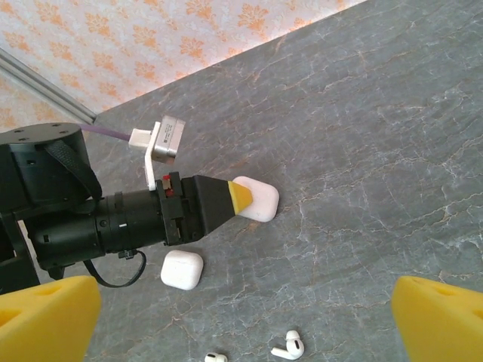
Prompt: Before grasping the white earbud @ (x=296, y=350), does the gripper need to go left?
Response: nope

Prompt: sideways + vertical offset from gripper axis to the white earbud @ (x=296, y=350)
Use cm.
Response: 4.5 centimeters to the right and 17.8 centimeters down

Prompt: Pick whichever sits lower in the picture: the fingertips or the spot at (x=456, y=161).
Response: the fingertips

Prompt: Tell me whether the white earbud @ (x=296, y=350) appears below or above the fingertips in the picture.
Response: below

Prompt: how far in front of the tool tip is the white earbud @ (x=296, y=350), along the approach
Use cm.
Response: 9.8 centimeters

